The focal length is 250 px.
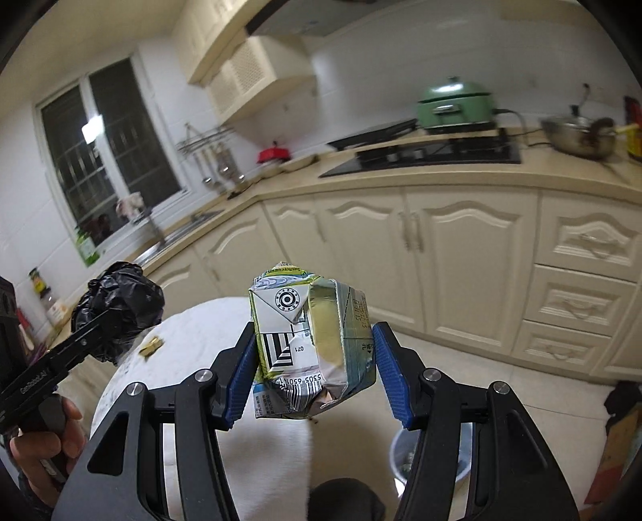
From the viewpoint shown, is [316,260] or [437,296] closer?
[437,296]

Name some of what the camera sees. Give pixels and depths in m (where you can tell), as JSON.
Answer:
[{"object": "yellow wrapper", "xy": [151, 346], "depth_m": 0.482}, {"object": "crushed drink carton", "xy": [309, 344], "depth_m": 0.103}, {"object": "pale blue bin", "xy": [401, 457]}]

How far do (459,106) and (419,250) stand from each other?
1.600 feet

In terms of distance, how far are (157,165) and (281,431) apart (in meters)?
1.80

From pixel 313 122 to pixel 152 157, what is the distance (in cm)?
114.9

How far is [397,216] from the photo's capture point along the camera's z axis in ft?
2.51

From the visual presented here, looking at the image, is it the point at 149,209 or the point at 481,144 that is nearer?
the point at 481,144

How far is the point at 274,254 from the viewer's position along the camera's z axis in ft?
4.55

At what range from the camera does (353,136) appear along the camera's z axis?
0.81 m

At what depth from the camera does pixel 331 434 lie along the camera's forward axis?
84.3 cm

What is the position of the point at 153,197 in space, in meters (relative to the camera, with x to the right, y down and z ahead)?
(-1.128, -0.459, 1.420)

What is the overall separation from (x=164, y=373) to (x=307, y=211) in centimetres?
84.7

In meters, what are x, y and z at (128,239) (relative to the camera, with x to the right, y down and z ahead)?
(-1.215, -0.153, 1.275)

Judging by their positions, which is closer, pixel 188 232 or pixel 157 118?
pixel 188 232

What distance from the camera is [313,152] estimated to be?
5.126 ft

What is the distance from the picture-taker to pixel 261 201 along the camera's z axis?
1.27 meters

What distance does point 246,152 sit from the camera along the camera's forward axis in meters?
1.72

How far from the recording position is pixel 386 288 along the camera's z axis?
1.02 m
